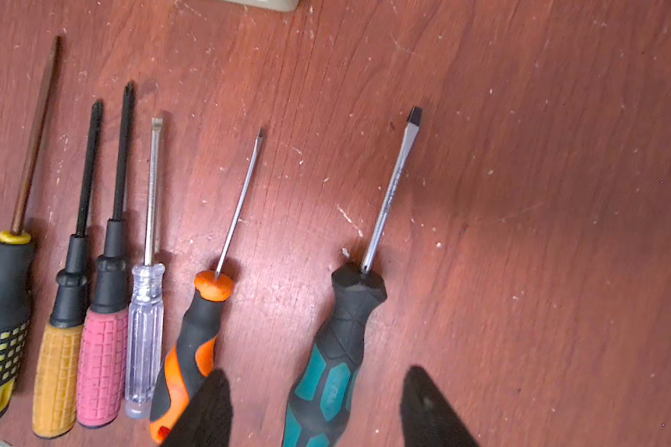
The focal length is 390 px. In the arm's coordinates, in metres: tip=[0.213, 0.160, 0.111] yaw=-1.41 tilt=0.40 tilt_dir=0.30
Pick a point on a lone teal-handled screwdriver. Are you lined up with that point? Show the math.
Lone teal-handled screwdriver: at (345, 317)
Spot straight below the gripper: (338, 274)
Gap right in the picture ≈ 0.003 m
Gap up in the picture ≈ -0.018 m
Picture right, in the arm's axes = (cos(yaw), sin(yaw)) = (cos(-1.41), sin(-1.41)) = (0.160, -0.987)
Picture up, in the arm's axes = (-sin(yaw), cos(yaw)) = (0.987, 0.160)
Move = gap right × picture right + gap up × picture up = 0.003 × (0.160, -0.987) + (-0.018) × (0.987, 0.160) = (-0.017, -0.006) m
New position = tip + move = (0.213, 0.160) + (-0.017, -0.006) = (0.196, 0.154) m
Distance to move = √((-0.017)² + (-0.006)²) = 0.018 m
Lined up (within 0.02 m)? 0.018 < 0.02, so yes
